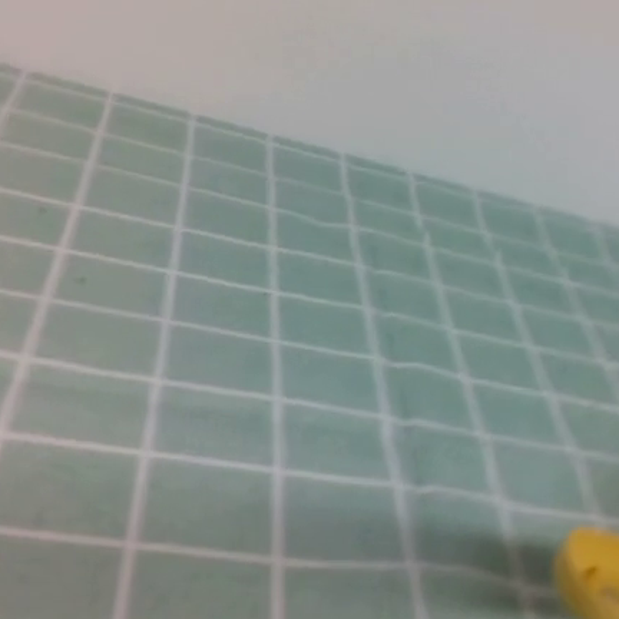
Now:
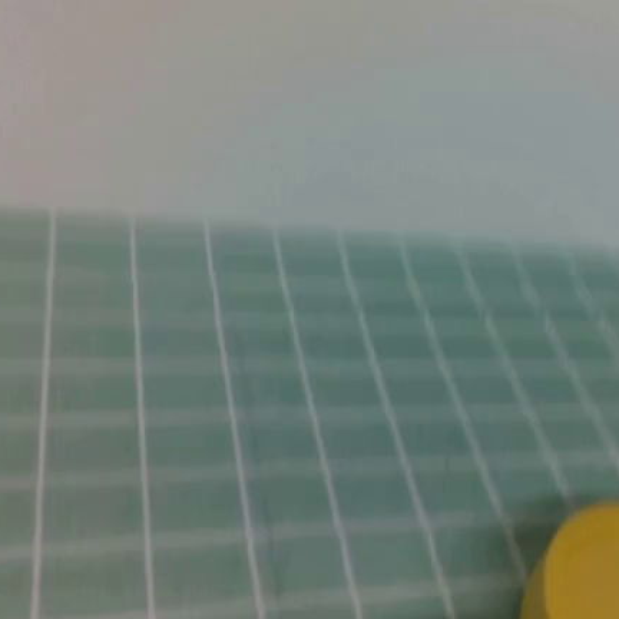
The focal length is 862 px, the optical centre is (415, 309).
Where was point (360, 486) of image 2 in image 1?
[516, 399]
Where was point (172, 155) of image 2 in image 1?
[334, 75]
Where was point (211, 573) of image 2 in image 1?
[361, 435]
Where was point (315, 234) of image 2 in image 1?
[457, 193]
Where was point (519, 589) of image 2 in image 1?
out of view
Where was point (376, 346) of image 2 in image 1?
[523, 290]
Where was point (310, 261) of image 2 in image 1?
[452, 212]
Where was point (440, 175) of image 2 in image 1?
[595, 146]
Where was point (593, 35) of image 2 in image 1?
out of view
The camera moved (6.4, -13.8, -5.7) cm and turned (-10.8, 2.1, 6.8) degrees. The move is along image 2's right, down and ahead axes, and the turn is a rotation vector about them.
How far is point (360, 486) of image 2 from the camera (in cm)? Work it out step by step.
In image 1: (516, 399)
Lens distortion: small
Corrected for the turn = (516, 399) rotated by (10.8, -2.1, -6.8) degrees = (484, 226)
Disparity in y = 226 − 486 = -260 px
Pixels from centre = 226 − 309 = -83 px
Depth = (focal length × move down − pixels from centre × move ahead) ÷ disparity = (862 × (-13.8) − (-83) × (-5.7)) ÷ (-260) = (-11895.6 − 473.1) ÷ (-260) = -12368.7 ÷ (-260) = 47.6 cm
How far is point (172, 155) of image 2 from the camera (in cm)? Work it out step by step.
In image 1: (334, 75)
Lens distortion: small
Corrected for the turn = (334, 75) rotated by (10.8, -2.1, -6.8) degrees = (255, -98)
Disparity in y = -98 − 155 = -253 px
Pixels from centre = -98 − 309 = -407 px
Depth = (focal length × move down − pixels from centre × move ahead) ÷ disparity = (862 × (-13.8) − (-407) × (-5.7)) ÷ (-253) = (-11895.6 − 2319.9) ÷ (-253) = -14215.5 ÷ (-253) = 56.2 cm
